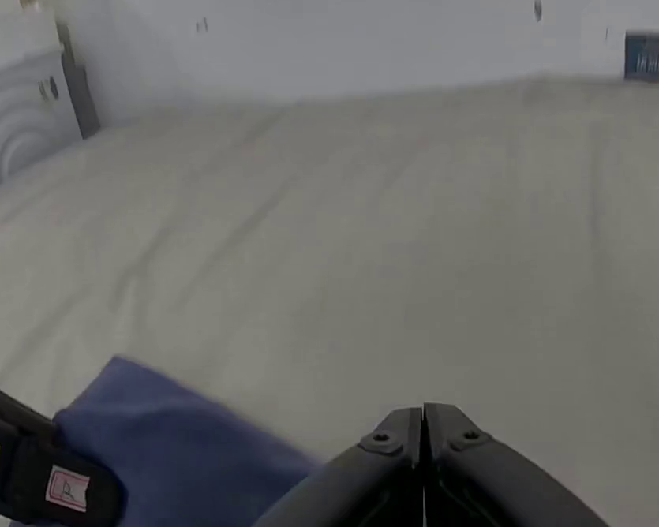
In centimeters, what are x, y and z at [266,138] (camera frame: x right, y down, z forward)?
(-12.6, -23.5, 83.9)

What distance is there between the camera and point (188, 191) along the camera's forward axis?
26.44 inches

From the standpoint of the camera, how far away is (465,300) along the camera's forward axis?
1.126 feet

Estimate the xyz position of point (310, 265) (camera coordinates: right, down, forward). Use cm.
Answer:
(-1.9, 0.2, 43.6)

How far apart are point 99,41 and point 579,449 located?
1820mm

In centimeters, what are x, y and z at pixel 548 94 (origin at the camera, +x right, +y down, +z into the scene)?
(42.7, -33.5, 76.7)

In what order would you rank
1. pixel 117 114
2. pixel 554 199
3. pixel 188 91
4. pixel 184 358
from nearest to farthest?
pixel 184 358 → pixel 554 199 → pixel 188 91 → pixel 117 114

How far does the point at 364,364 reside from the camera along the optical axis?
31.8 centimetres

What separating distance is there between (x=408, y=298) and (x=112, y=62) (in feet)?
5.21

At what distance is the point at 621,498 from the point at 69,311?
0.52 meters

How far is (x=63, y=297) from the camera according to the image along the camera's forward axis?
1.589 ft

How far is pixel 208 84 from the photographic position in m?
1.35

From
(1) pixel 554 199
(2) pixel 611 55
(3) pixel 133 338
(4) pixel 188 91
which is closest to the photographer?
(3) pixel 133 338

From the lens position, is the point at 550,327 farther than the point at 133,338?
No

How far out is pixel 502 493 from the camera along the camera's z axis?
0.222ft

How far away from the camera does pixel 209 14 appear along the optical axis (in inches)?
47.77

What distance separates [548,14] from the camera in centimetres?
87.5

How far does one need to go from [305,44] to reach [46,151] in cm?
98.5

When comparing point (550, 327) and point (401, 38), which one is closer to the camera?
point (550, 327)

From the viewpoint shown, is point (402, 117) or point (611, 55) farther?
point (611, 55)

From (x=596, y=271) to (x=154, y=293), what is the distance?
1.387 ft

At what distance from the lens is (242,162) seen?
73.6cm

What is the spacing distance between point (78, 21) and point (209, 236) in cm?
149.8
